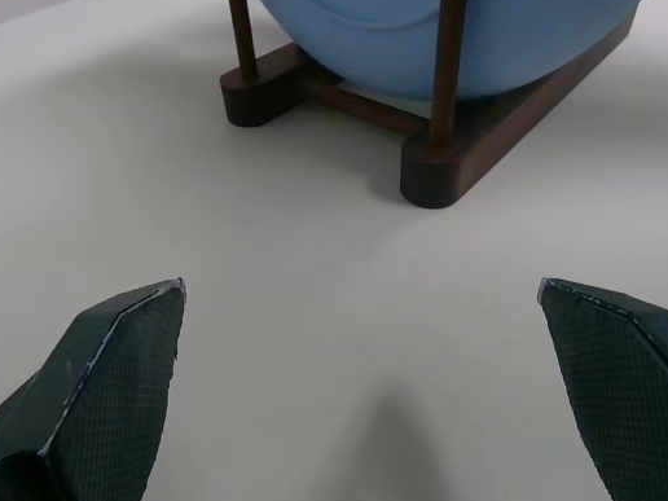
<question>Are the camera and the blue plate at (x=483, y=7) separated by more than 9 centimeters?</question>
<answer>yes</answer>
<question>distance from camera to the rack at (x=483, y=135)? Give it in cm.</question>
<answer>roughly 19.4 centimeters</answer>
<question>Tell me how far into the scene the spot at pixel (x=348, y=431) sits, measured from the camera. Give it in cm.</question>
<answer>roughly 12.9 centimeters</answer>
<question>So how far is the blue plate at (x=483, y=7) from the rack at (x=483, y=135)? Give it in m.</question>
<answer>roughly 0.046 meters</answer>
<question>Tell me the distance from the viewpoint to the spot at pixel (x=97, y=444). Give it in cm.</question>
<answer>roughly 6.3 centimeters</answer>
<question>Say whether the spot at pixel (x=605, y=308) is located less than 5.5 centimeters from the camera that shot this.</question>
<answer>no</answer>
